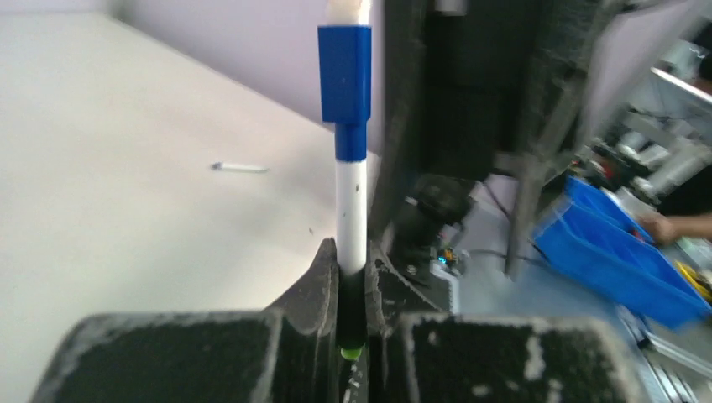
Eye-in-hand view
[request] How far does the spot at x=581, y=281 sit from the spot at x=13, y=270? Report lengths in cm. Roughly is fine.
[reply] 85cm
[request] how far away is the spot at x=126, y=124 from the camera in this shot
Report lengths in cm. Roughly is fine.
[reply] 52cm
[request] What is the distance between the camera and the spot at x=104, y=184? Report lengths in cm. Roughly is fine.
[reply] 42cm
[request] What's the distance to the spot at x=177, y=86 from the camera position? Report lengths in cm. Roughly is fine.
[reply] 67cm
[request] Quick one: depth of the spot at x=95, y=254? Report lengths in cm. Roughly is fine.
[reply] 35cm
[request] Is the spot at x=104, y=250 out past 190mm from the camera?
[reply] yes
